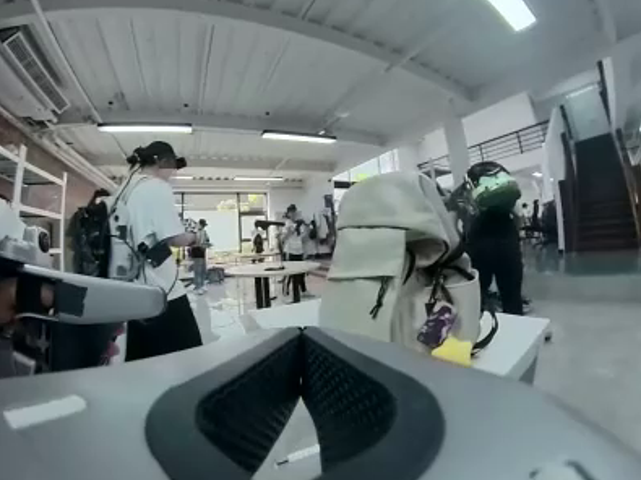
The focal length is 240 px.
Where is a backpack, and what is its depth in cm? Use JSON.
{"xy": [400, 263], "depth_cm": 41.8}
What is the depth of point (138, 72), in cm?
213.9
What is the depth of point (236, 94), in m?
2.877
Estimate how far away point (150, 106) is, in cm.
282.8
